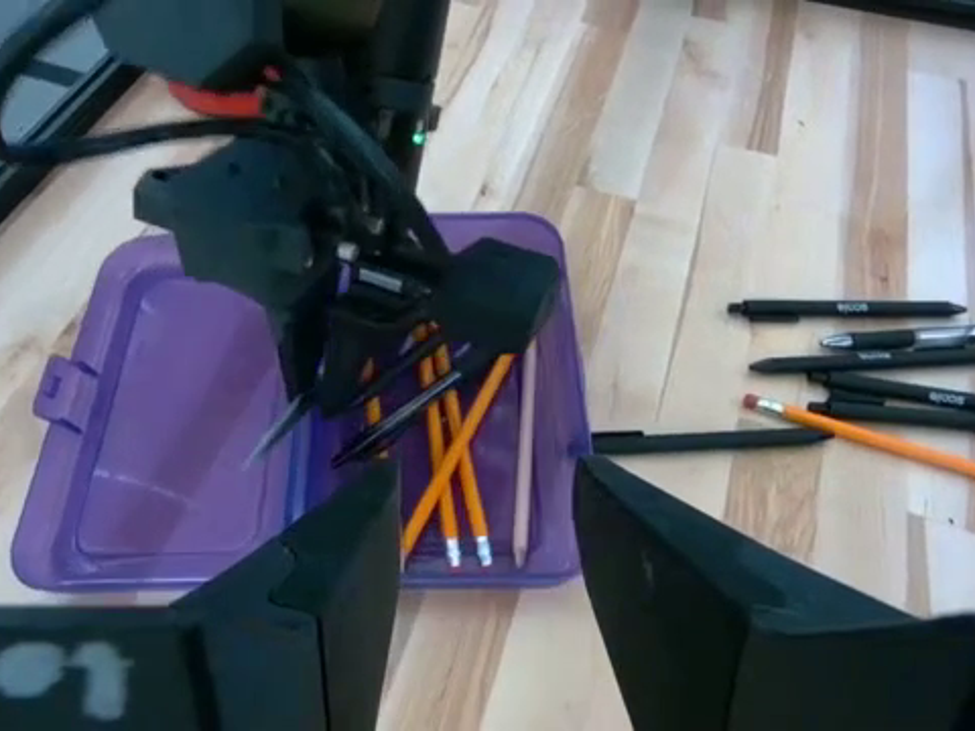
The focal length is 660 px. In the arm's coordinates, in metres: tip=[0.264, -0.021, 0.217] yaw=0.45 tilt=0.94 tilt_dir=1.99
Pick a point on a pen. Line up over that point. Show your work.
Pen: at (764, 311)
Where the gripper would land: (436, 689)
Error right in the image ≈ 0.199 m
Error up in the image ≈ 0.208 m
Image right, in the arm's axes = (cos(yaw), sin(yaw)) = (cos(0.45), sin(0.45)) = (0.900, 0.435)
Image up, in the arm's axes = (-sin(yaw), cos(yaw)) = (-0.435, 0.900)
Move = error right × image right + error up × image up = 0.199 × (0.900, 0.435) + 0.208 × (-0.435, 0.900) = (0.089, 0.274) m
Target = tip + move = (0.264, -0.021) + (0.089, 0.274) = (0.353, 0.253) m
Distance to move = √(0.089² + 0.274²) = 0.288 m
Lined up before moving (within 0.02 m)? 0.288 ≥ 0.02, so no
